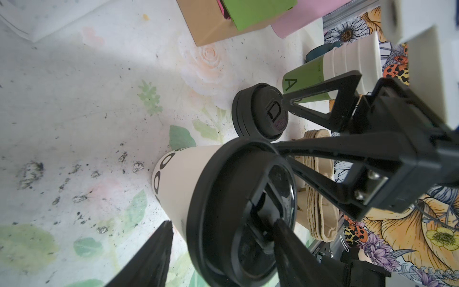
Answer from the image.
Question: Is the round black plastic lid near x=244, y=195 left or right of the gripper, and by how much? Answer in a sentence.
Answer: Compared with the fingertips, the round black plastic lid near x=244, y=195 sits off to the side by 0.011 m right.

